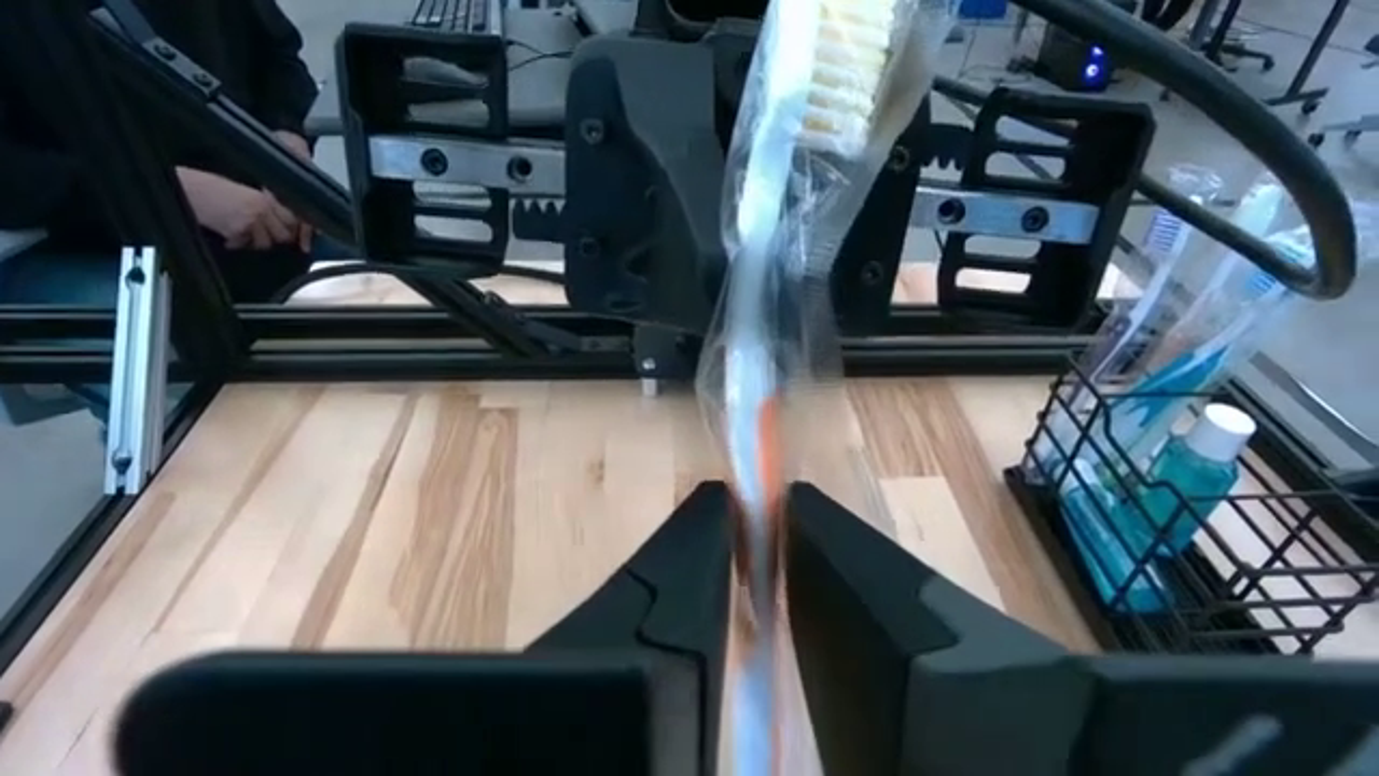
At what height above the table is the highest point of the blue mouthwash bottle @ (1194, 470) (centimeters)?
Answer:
about 10.4 cm
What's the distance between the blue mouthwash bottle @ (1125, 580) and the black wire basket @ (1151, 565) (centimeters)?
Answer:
about 3.5 cm
